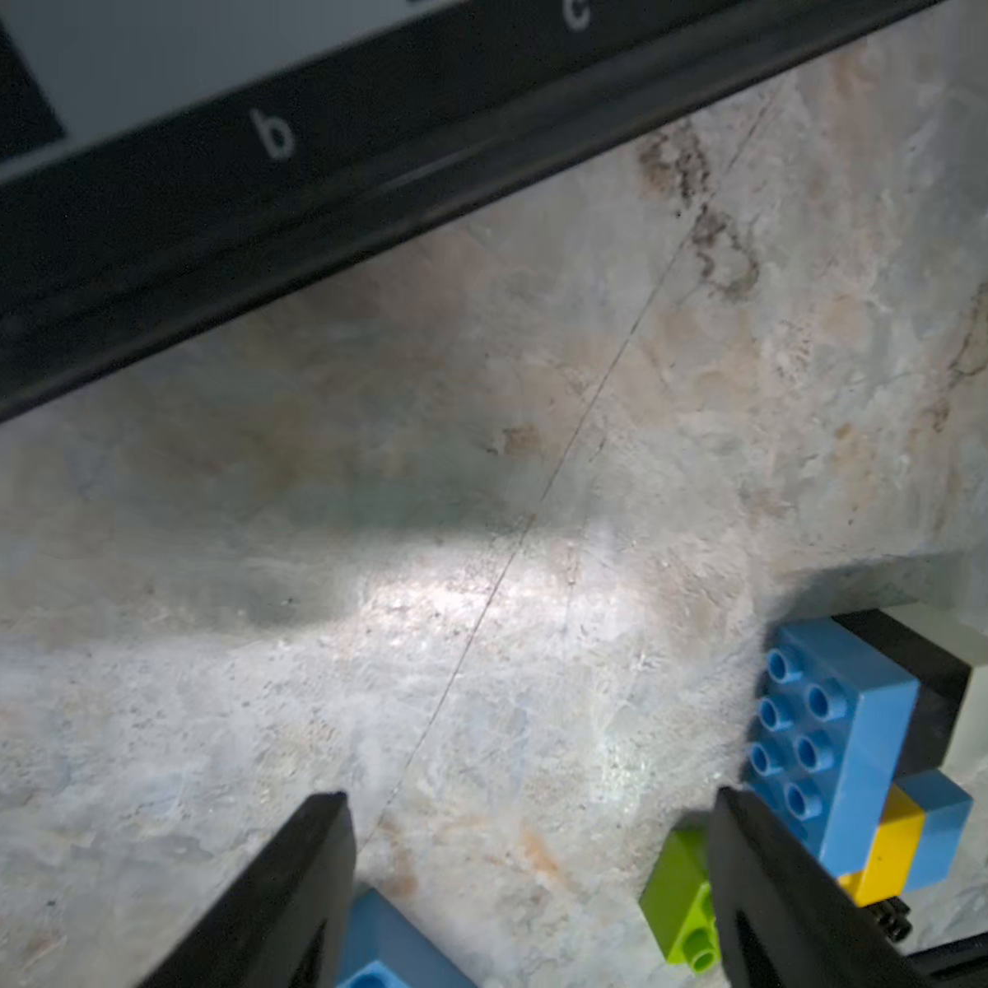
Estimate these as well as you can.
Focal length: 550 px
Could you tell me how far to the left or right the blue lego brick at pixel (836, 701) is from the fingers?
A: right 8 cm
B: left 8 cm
A: right 8 cm
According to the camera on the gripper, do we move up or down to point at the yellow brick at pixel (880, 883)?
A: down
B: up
A: down
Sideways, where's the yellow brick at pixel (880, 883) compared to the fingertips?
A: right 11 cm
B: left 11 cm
A: right 11 cm
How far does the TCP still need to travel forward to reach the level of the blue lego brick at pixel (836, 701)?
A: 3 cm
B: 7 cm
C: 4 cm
C: 4 cm
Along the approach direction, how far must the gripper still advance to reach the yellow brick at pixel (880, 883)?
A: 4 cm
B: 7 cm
A: 4 cm
